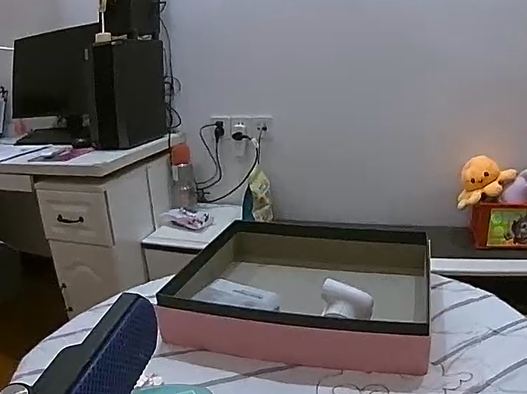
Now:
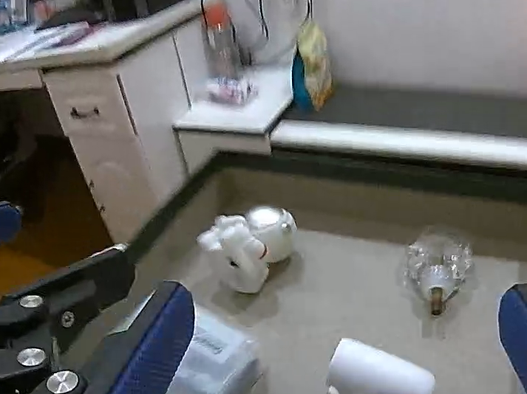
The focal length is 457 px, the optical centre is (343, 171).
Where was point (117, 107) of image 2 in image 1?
[100, 218]
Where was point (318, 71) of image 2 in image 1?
[263, 206]
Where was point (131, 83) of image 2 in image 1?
[114, 200]
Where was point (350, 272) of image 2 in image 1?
[319, 282]
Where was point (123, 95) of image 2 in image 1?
[107, 208]
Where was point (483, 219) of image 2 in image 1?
[393, 254]
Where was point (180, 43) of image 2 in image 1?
[151, 173]
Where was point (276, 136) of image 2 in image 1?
hidden
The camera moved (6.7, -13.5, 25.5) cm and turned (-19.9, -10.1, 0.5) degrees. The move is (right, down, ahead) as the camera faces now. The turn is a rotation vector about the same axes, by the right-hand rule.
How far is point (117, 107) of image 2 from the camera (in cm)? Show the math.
Same point in image 1: (100, 218)
Lens distortion: too large to triangulate
Depth ≈ 102.4 cm
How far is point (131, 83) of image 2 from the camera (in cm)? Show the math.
Same point in image 1: (114, 200)
Lens distortion: too large to triangulate
Depth ≈ 102.8 cm
